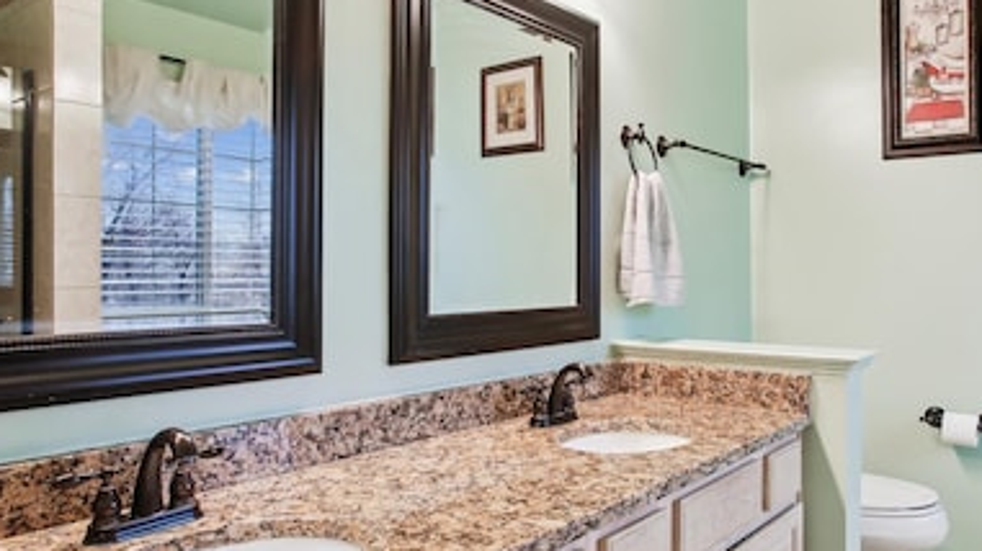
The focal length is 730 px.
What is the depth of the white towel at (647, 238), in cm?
219.1
